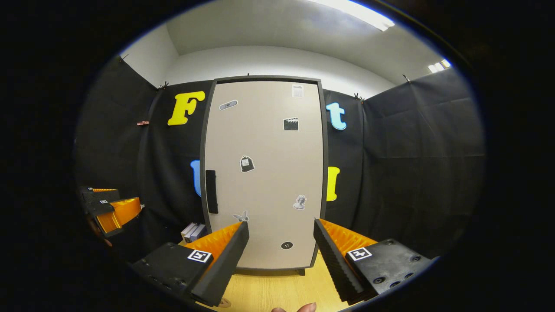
The tall beige cabinet at [264, 173] sits 14.1 inches from the camera.
The black vertical handle at [211, 191] appears at a camera distance of 13.4 inches.
Pixel [329, 206] lies at roughly 36.4 inches from the camera.
The camera's distance to pixel [335, 251] comes out to 3.0 inches.
